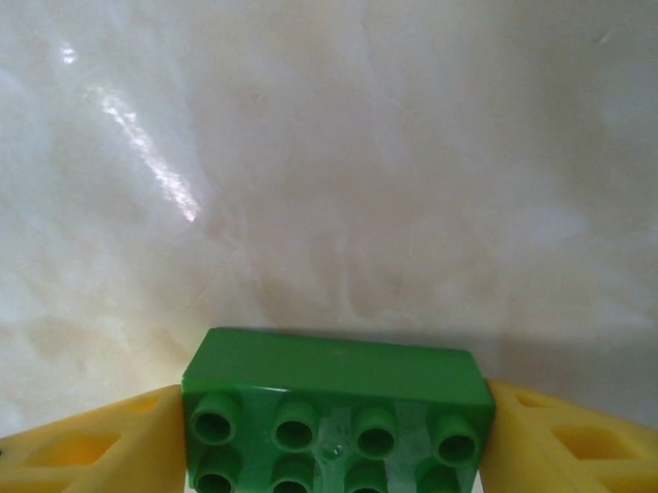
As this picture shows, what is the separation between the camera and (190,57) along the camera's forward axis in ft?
0.256

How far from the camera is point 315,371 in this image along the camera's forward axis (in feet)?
0.285

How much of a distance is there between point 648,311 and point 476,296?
0.040m

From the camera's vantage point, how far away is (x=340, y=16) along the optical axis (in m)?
0.075

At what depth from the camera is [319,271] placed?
0.092 meters

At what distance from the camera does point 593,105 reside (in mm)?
78

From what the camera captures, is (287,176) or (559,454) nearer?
(559,454)

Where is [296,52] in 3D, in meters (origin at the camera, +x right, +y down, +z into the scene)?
(-0.006, -0.037, 0.077)

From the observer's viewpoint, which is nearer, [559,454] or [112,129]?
[559,454]

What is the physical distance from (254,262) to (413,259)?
0.117 feet

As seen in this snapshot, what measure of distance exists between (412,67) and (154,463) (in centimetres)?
8.5

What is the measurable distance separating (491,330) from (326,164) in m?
0.055

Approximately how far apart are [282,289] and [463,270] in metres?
0.041

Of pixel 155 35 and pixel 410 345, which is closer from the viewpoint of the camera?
pixel 155 35

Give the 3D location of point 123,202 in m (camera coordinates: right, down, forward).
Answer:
(-0.045, -0.010, 0.088)

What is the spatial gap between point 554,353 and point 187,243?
0.090 m

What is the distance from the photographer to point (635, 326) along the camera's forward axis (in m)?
0.094

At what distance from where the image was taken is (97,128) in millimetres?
83

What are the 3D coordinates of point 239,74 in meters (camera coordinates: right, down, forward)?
(-0.017, -0.033, 0.079)

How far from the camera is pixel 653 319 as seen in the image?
9.3cm

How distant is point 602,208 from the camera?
8.5cm
